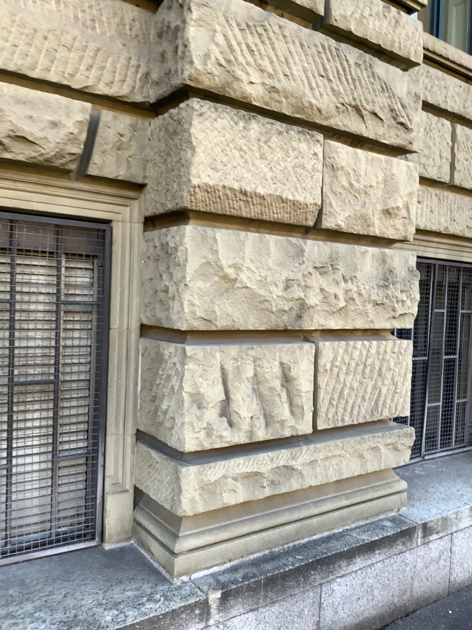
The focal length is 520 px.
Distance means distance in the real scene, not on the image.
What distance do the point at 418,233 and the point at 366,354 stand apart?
1.34 meters

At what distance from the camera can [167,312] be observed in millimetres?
2287

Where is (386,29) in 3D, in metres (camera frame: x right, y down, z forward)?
(0.83, -1.53, 2.87)

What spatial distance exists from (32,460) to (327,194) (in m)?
1.91

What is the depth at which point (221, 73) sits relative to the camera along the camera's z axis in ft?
7.33

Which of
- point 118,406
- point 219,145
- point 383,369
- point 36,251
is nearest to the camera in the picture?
point 219,145

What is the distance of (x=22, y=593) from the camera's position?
81.3 inches

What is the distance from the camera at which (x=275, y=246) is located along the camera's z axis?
241 cm

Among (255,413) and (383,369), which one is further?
(383,369)

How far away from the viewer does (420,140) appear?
361 cm

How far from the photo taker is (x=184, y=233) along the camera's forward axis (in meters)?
2.23

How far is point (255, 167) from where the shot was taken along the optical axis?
7.60 ft

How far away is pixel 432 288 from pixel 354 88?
185cm

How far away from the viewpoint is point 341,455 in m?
2.71

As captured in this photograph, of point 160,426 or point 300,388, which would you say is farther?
point 300,388

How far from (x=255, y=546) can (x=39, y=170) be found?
1951mm

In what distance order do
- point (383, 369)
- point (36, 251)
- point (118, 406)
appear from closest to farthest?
point (36, 251) → point (118, 406) → point (383, 369)

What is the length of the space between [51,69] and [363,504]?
2.64 meters

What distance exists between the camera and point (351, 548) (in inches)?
104

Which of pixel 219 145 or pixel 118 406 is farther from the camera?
pixel 118 406

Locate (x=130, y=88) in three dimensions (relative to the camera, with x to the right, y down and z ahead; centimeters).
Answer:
(-48, -100, 238)

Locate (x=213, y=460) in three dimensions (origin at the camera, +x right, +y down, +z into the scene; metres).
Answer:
(-0.09, 0.67, 2.30)

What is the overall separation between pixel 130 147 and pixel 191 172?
0.43 m
